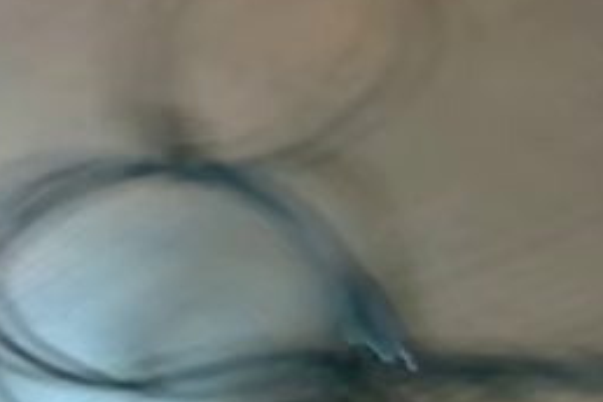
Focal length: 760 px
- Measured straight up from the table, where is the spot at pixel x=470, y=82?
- 0.000 m.
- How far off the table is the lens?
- 0.267 m.
